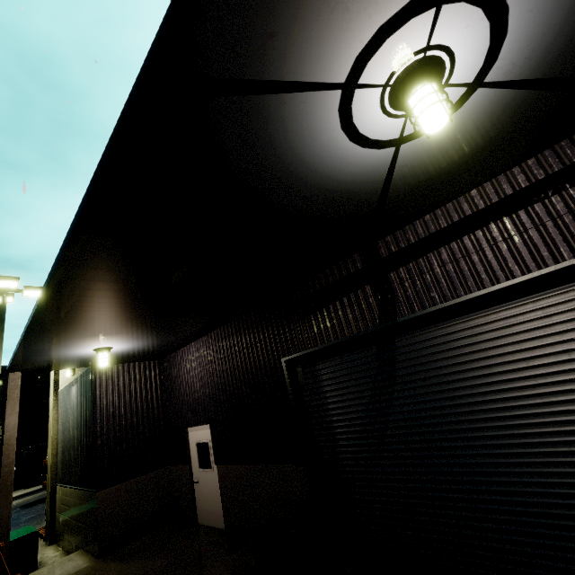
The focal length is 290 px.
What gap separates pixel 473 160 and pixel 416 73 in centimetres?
177

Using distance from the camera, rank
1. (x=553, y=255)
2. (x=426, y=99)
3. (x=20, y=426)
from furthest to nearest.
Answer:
1. (x=20, y=426)
2. (x=553, y=255)
3. (x=426, y=99)

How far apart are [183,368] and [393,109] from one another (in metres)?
8.91

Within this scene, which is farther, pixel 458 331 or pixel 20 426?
pixel 20 426

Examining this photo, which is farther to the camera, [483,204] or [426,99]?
[483,204]

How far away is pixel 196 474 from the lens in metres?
8.32

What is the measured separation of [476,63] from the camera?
2195 millimetres

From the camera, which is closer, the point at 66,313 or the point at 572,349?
the point at 572,349

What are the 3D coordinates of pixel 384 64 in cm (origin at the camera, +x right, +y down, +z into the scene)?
(69, -158, 204)

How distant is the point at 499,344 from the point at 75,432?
41.2 feet

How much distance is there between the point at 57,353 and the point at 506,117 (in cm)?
904

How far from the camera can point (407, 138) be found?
2.78 metres

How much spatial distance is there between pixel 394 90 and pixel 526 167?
258cm

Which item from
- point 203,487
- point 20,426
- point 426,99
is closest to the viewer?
point 426,99

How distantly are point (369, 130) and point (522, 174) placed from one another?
249 centimetres

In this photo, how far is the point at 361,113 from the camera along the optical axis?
2383 mm

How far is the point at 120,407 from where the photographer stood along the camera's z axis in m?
8.91

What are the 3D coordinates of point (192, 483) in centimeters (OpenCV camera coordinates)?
(-275, 570, 834)

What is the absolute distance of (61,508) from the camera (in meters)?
10.3

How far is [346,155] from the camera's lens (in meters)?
2.81

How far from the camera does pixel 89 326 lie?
5535mm

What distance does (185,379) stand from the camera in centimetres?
900

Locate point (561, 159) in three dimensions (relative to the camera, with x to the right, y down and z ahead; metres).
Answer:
(3.25, -1.52, 3.41)
